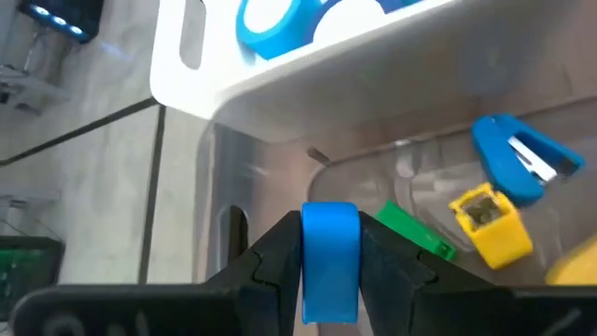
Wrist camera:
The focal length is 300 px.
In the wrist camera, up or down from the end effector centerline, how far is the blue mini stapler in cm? Up 1.7 centimeters.
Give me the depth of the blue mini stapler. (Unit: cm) 12.7 centimeters.
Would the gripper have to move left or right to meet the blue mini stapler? Right.
